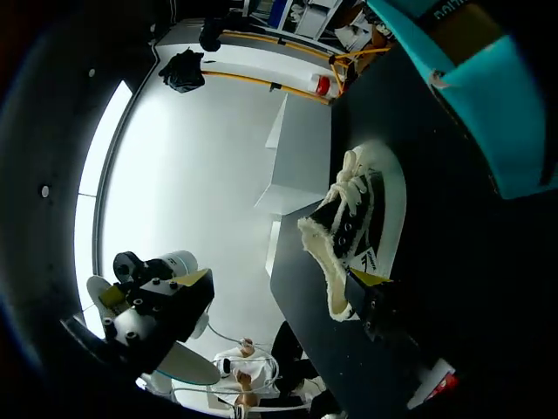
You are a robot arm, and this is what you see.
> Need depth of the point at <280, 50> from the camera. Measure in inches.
about 57.9 in
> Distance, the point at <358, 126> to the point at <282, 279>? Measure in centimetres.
about 55.4 cm
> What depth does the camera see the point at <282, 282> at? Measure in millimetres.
about 641 mm
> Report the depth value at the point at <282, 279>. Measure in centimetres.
about 63.9 cm
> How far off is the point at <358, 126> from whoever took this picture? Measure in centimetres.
about 33.3 cm
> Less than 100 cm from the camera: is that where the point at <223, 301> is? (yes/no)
no
